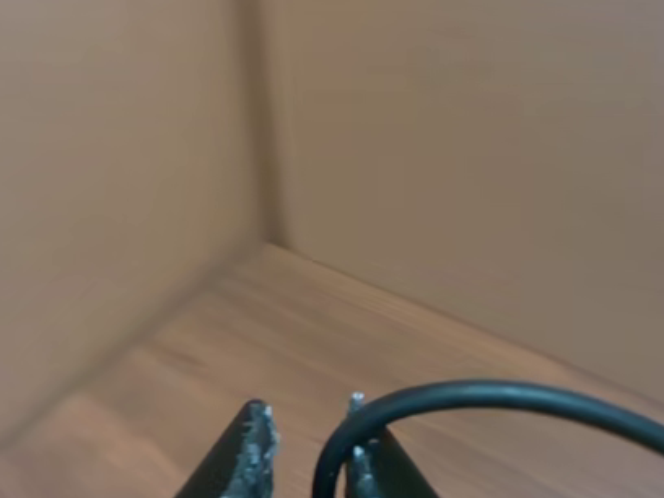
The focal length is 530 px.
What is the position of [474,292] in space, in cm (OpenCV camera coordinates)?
(18.8, 5.7, 70.7)

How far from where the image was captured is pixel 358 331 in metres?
0.741

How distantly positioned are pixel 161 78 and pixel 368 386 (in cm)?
46.5

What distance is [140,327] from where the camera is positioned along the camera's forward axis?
0.758m

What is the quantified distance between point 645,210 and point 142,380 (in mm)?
616

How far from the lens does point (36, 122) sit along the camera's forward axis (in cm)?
54.4

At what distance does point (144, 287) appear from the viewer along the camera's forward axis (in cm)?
73.8

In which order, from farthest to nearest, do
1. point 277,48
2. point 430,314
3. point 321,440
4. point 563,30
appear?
1. point 430,314
2. point 277,48
3. point 321,440
4. point 563,30

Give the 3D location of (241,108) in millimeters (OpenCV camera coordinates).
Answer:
(-135, -210, 782)

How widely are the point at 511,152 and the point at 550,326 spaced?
0.228 metres

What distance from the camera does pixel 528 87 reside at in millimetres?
537

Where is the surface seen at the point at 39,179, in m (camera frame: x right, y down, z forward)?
(-0.321, -0.076, 0.568)

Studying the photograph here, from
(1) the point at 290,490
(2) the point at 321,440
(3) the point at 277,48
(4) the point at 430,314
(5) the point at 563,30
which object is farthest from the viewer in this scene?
(4) the point at 430,314

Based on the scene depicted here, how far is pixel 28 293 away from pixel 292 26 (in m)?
0.460

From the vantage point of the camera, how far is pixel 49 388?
2.175 feet

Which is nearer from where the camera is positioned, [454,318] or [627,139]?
[627,139]

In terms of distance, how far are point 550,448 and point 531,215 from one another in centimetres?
25.6

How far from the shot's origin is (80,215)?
0.623 metres

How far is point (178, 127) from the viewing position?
2.299 feet

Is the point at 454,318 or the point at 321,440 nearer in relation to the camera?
the point at 321,440

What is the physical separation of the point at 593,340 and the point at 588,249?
0.123m

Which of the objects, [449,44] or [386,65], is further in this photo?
[386,65]

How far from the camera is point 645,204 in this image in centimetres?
52.2
